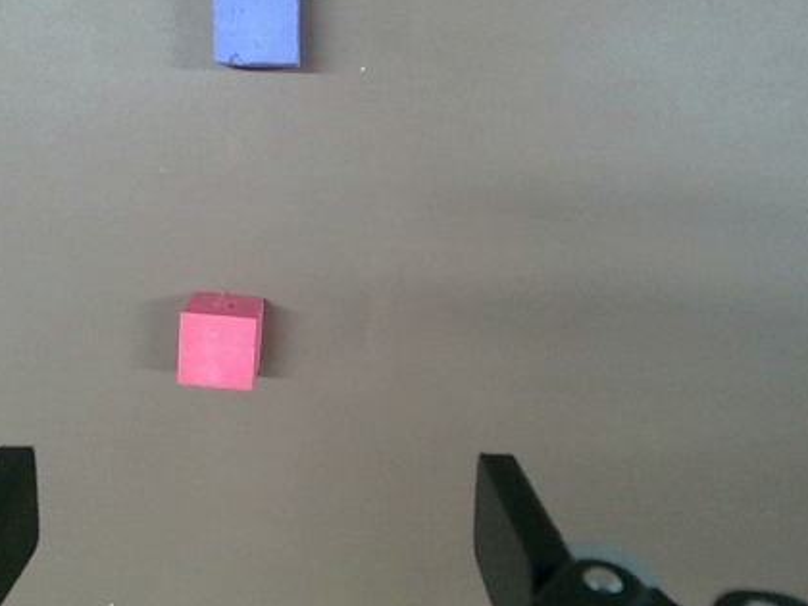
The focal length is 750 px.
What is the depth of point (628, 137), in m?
0.598
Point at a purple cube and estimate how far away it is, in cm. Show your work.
Position in the image: (252, 12)
Edge pixels: (214, 24), (299, 24)
Size in the image = 299 - 214 = 85 px
True size: about 6.1 cm
Distance = focal length * true size / size in the image = 750 * 6.1 / 85 = 53.8 cm
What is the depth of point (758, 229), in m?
0.606
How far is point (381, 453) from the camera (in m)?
0.645
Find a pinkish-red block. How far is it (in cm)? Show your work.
Position in the image: (218, 322)
Edge pixels: (216, 387), (223, 293)
Size in the image = sqrt((223 - 216)^2 + (387 - 293)^2) = 94 px
True size: about 7.5 cm
Distance = focal length * true size / size in the image = 750 * 7.5 / 94 = 59.8 cm
